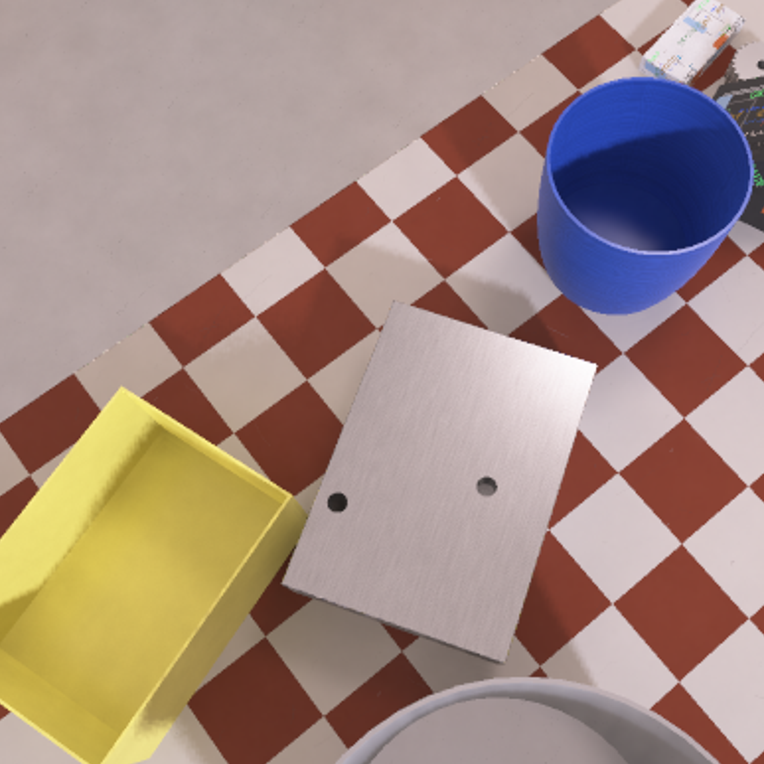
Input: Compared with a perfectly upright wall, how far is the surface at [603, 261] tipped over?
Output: 1 degree
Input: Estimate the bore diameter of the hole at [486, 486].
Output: 1.2 cm
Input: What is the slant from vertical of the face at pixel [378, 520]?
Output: 90 degrees
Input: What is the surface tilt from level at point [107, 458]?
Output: 90 degrees
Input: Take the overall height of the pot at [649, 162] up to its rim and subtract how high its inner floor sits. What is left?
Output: 8.9 cm
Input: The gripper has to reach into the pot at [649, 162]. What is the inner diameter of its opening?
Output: 11.3 cm
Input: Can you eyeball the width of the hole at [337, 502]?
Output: 1.2 cm
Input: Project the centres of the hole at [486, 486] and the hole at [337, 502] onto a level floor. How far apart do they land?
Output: 8.5 cm
